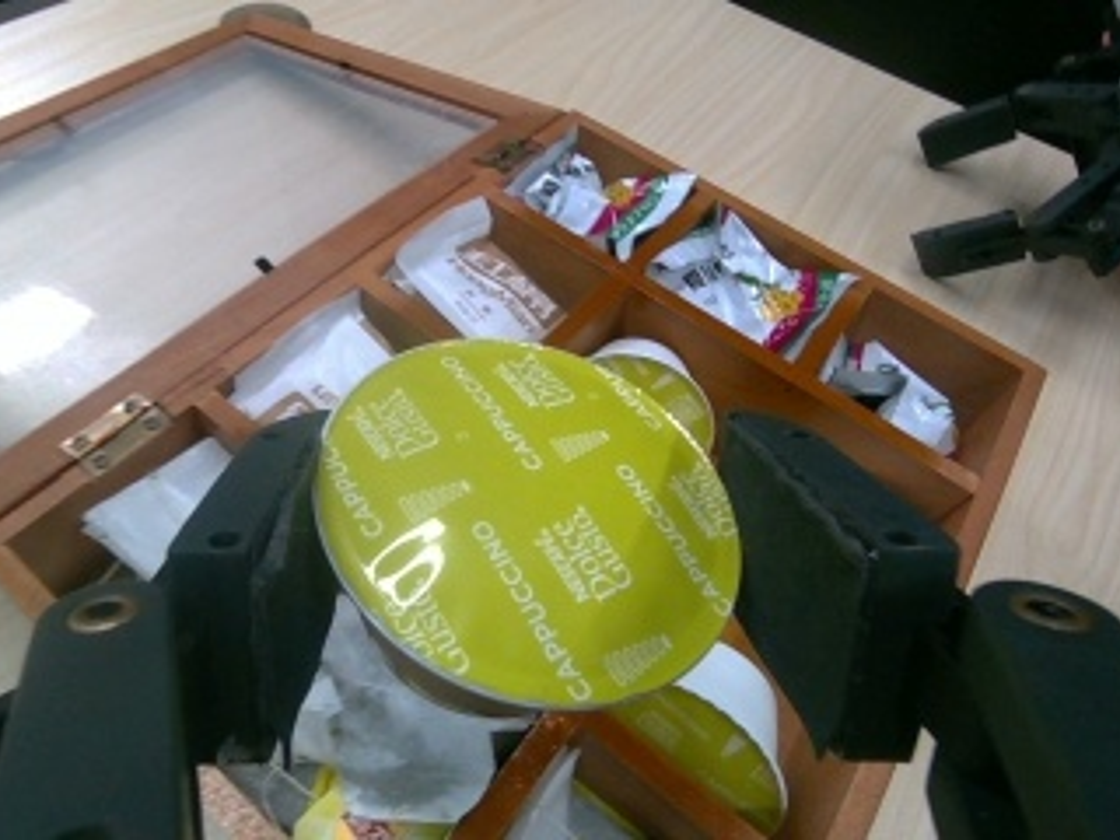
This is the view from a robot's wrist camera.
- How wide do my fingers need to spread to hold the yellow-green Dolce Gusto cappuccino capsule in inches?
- about 2.0 inches
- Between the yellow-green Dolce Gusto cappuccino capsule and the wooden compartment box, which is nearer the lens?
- the yellow-green Dolce Gusto cappuccino capsule
